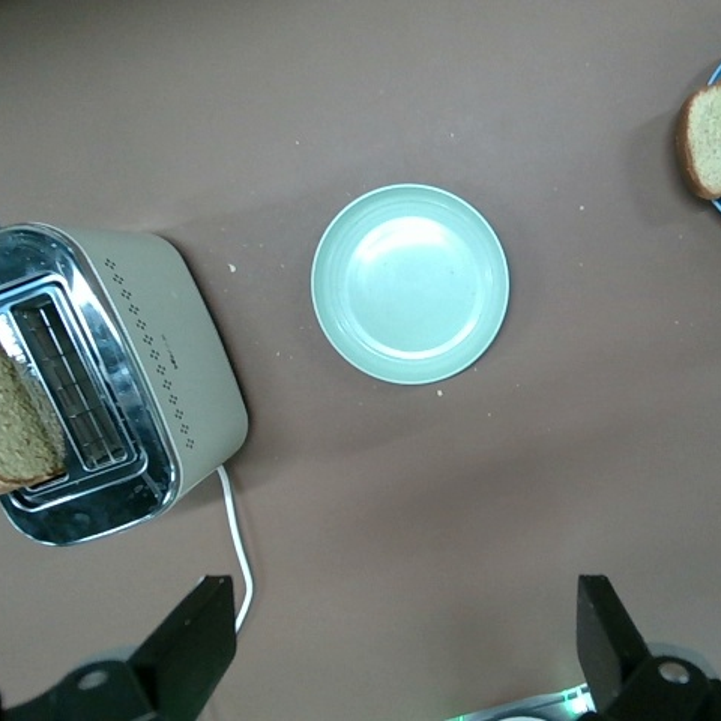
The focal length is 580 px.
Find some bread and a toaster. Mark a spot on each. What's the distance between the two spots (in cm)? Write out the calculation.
Bread: at (11, 451), depth ≈ 43.8 cm
Toaster: at (101, 316), depth ≈ 43.7 cm
Difference across the image ≈ 12.4 cm
Depth difference = 43.8 - 43.7 = 0.1 cm
Straight-line distance = sqrt(difference across the image^2 + depth difference^2) = sqrt(12.4^2 + 0.1^2) = 12.4 cm
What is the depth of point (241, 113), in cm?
57.9
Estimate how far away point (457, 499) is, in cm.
64.9
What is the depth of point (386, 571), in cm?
66.7
